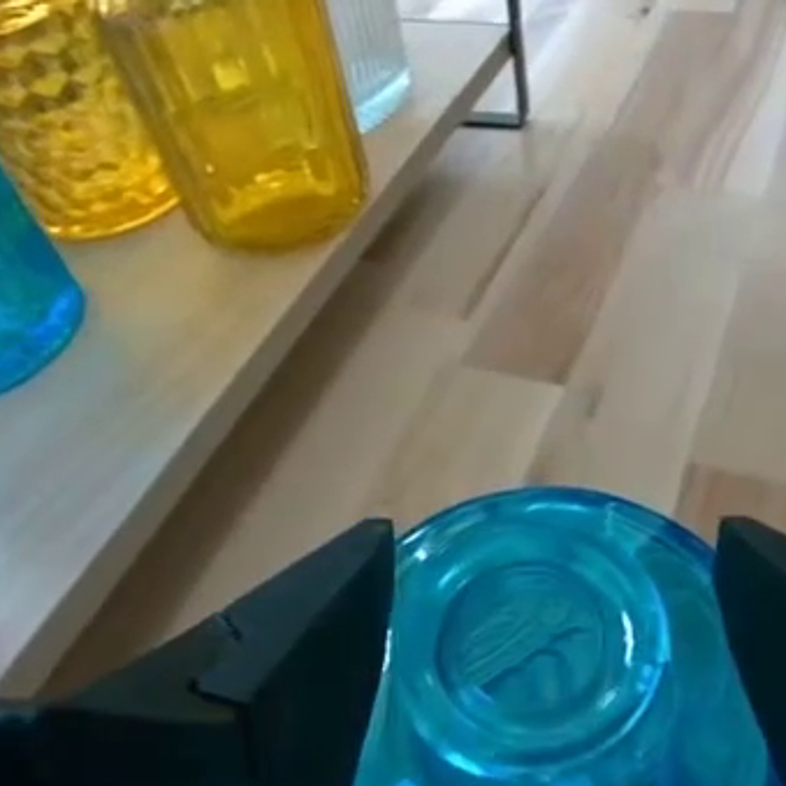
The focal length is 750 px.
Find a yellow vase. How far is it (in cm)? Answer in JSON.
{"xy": [228, 61], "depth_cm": 20.4}
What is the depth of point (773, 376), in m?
0.238
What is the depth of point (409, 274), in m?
0.294
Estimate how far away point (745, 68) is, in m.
0.367
